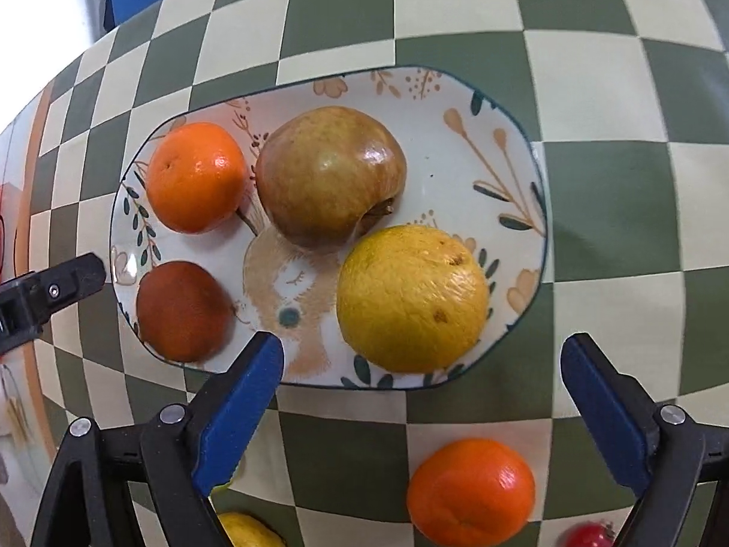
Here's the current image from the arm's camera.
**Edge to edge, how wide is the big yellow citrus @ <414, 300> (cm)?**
Around 5.9 centimeters across.

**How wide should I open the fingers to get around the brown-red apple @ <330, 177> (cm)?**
6.1 centimeters wide.

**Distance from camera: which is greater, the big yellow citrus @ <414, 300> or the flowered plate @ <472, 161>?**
Looks like the flowered plate.

